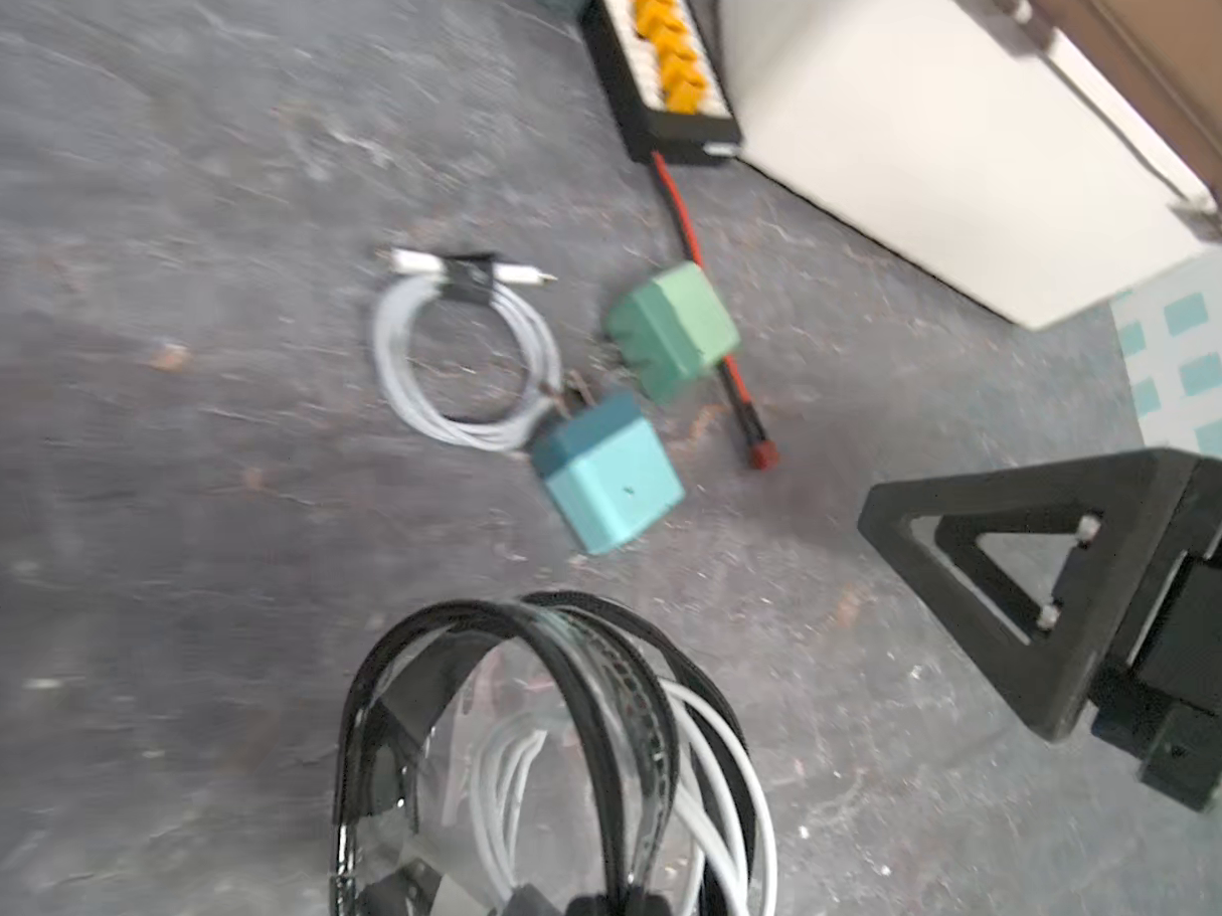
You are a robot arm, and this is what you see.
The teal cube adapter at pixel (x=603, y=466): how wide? 1.8 inches
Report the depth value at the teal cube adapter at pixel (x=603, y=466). 9.5 inches
